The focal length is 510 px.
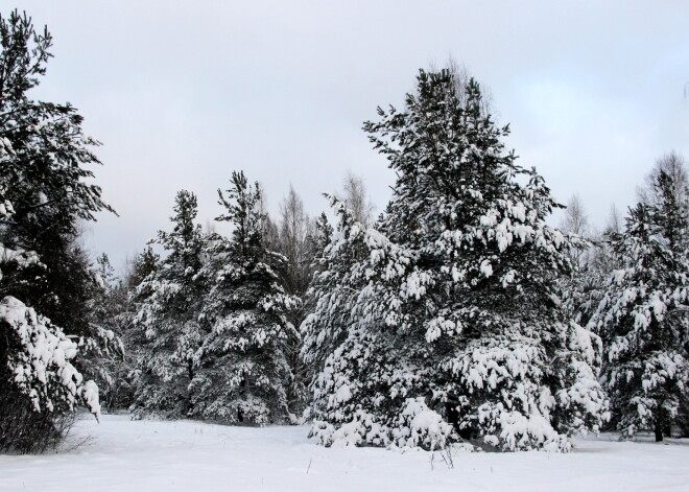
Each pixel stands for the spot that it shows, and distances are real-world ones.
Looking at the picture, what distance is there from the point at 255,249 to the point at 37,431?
41.7ft

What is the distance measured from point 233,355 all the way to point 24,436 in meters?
11.3

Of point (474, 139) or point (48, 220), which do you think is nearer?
point (48, 220)

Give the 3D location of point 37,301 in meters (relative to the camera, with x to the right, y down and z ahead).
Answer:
(-5.65, 1.02, 9.32)

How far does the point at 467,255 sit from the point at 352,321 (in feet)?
11.2

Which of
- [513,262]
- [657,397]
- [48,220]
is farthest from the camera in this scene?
[657,397]

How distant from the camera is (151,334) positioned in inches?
891

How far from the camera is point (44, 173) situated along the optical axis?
973 cm

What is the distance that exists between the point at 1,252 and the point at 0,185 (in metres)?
1.40

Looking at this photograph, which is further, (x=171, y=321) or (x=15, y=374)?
(x=171, y=321)

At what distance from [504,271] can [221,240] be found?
13.0m

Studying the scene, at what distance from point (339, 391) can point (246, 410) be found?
333 inches

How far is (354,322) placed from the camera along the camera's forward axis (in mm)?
13797

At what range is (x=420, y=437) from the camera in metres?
10.6

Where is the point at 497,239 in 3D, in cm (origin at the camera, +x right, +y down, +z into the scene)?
(344, -14, 1142)

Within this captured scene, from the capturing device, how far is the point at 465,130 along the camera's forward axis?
43.3 ft

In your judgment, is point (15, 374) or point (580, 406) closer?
point (15, 374)

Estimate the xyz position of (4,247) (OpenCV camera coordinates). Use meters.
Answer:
(-5.95, 0.02, 8.88)

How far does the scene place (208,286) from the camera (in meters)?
23.4

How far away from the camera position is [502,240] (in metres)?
11.1

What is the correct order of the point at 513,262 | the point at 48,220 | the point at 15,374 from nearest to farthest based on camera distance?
the point at 15,374 → the point at 48,220 → the point at 513,262

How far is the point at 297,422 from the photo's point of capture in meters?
21.3

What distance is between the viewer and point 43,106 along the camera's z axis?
962 cm
